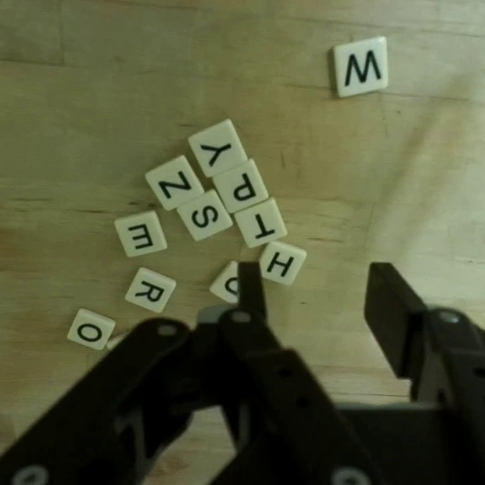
Before I do anything, I need to know how wide the tile seen at (141, 236) is. Answer in millimetres.
=> 19 millimeters.
Guess how far the tile seen at (141, 236) is from the lens. Answer in millimetres.
=> 216 millimeters.
